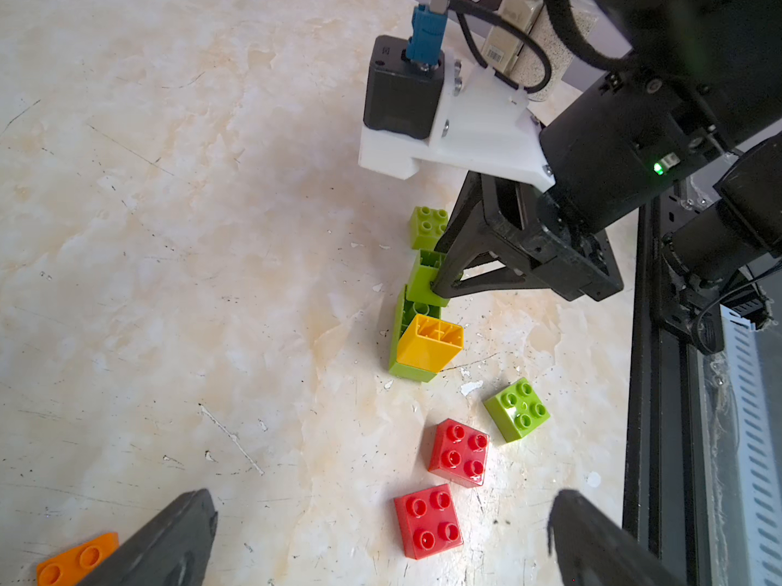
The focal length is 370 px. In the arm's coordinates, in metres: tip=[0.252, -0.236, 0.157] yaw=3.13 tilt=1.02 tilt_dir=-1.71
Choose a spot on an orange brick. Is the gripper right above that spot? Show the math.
Orange brick: pixel (77, 561)
Spot straight below the gripper: (325, 525)
Error right in the image ≈ -0.122 m
Error up in the image ≈ -0.014 m
Image right, in the arm's axes = (cos(yaw), sin(yaw)) = (cos(3.13), sin(3.13)) = (-1.000, 0.012)
Image up, in the arm's axes = (-sin(yaw), cos(yaw)) = (-0.012, -1.000)
Move = error right · image right + error up · image up = -0.122 · (-1.000, 0.012) + (-0.014) · (-0.012, -1.000) = (0.122, 0.013) m
Target = tip + move = (0.252, -0.236) + (0.122, 0.013) = (0.374, -0.223) m
Distance to move = √(0.122² + 0.013²) = 0.123 m
Lined up (within 0.02 m)? 0.123 ≥ 0.02, so no
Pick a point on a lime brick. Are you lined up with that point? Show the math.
Lime brick: pixel (516, 409)
Spot straight below the gripper: (325, 525)
Error right in the image ≈ 0.131 m
Error up in the image ≈ 0.069 m
Image right, in the arm's axes = (cos(yaw), sin(yaw)) = (cos(3.13), sin(3.13)) = (-1.000, 0.012)
Image up, in the arm's axes = (-sin(yaw), cos(yaw)) = (-0.012, -1.000)
Move = error right · image right + error up · image up = 0.131 · (-1.000, 0.012) + 0.069 · (-0.012, -1.000) = (-0.132, -0.067) m
Target = tip + move = (0.252, -0.236) + (-0.132, -0.067) = (0.120, -0.303) m
Distance to move = √((-0.132)² + (-0.067)²) = 0.148 m
Lined up (within 0.02 m)? 0.148 ≥ 0.02, so no
